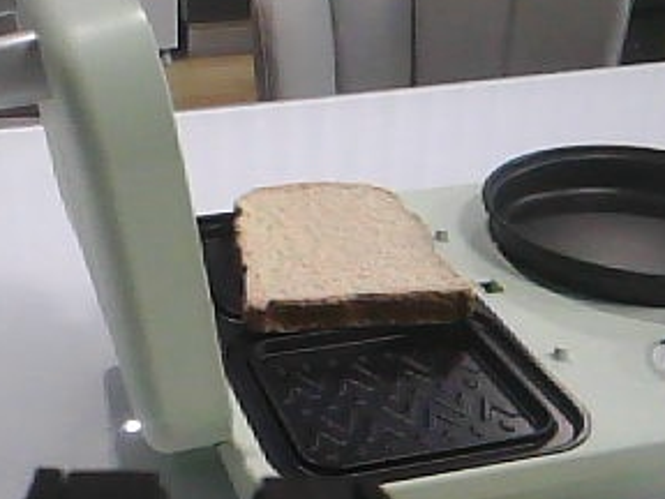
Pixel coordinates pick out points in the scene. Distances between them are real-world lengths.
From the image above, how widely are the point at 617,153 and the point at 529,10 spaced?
2.753 feet

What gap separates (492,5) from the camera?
150.4 centimetres

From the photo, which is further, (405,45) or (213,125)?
(405,45)

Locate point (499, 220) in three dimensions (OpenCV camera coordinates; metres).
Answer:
(0.085, -0.015, 0.598)

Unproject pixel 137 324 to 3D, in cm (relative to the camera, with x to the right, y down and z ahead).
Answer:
(-6.4, 2.5, 36.6)

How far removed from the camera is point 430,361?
520 millimetres

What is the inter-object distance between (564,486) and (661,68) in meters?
0.715

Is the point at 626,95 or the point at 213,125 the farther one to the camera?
the point at 626,95

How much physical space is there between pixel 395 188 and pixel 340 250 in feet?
0.870

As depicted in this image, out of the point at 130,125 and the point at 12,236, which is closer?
the point at 130,125

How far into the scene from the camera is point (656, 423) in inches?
18.85

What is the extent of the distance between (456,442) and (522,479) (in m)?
0.029

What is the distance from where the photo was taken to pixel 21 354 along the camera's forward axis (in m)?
0.610

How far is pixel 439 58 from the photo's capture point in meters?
1.525

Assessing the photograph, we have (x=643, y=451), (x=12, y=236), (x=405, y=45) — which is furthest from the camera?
(x=405, y=45)

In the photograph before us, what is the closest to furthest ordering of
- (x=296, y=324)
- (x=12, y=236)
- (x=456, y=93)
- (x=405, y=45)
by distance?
(x=296, y=324) → (x=12, y=236) → (x=456, y=93) → (x=405, y=45)

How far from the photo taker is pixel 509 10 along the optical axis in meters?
1.505

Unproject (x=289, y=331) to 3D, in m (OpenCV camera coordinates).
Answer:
(-0.020, 0.038, 0.531)

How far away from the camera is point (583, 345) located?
0.529m

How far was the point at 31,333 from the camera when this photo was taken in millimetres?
630

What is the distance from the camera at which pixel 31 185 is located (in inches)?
32.03

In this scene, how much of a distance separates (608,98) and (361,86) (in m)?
0.523

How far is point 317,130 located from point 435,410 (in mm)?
476
